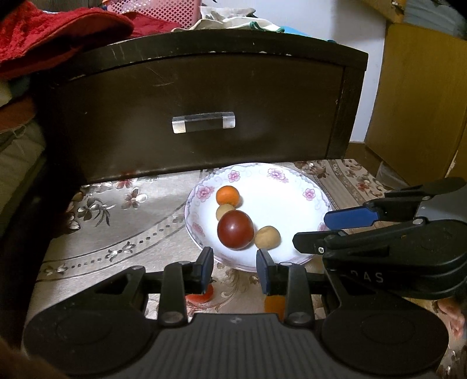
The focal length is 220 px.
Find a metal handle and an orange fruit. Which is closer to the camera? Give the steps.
Metal handle: at (202, 122), depth: about 28.3 cm
Orange fruit: at (273, 303), depth: about 17.8 cm
Depths: 17.8 < 28.3
Answer: orange fruit
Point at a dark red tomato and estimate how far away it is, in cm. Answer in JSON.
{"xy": [234, 229], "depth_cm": 21.9}
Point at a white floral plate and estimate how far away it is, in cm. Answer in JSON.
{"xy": [291, 189], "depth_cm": 30.1}
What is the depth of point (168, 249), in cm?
24.6
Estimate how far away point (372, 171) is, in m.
0.807
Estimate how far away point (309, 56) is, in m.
0.247
